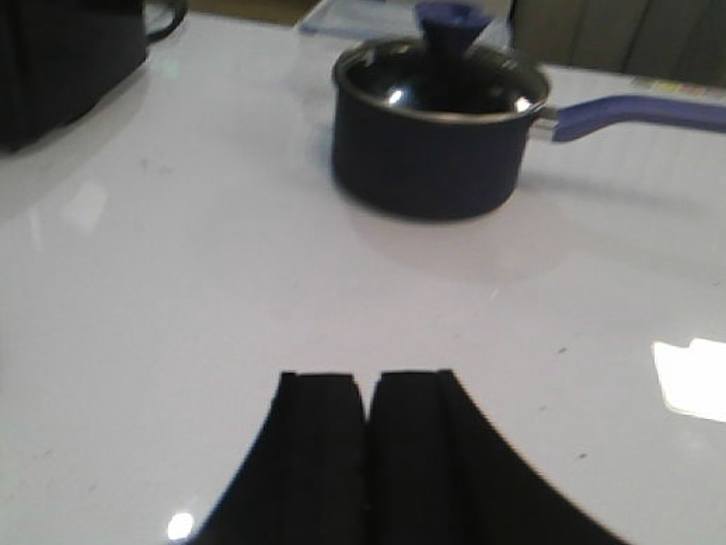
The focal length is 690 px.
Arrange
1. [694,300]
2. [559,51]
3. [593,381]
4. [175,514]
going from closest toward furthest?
[175,514] → [593,381] → [694,300] → [559,51]

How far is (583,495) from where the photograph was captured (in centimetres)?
34.8

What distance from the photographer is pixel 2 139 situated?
545 millimetres

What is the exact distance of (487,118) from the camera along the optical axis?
0.49 m

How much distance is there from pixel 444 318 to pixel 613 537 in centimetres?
37.1

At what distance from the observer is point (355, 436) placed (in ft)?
0.32

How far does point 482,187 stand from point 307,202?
5.44 inches

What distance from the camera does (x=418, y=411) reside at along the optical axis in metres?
0.11

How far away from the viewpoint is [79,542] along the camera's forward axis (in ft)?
0.99

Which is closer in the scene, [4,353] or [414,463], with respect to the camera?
[414,463]

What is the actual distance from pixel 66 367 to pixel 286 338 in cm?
12.3

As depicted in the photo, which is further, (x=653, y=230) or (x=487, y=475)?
(x=653, y=230)

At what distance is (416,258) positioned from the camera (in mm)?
499

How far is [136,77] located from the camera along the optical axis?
2.380ft

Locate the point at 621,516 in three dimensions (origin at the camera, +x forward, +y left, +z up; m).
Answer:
(0.340, -0.123, -0.116)

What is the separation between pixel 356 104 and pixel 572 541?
17.90 inches

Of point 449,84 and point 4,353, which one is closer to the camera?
point 4,353

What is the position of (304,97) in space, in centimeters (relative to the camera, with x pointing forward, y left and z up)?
(72.4, 6.2, 18.6)

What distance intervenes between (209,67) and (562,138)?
1.366 ft

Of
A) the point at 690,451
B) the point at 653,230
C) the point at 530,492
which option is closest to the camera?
the point at 530,492

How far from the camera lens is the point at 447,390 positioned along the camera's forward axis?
0.11 m

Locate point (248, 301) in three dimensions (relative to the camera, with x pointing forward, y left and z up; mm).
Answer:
(442, 73, -19)

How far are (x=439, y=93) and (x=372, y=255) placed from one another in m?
0.13
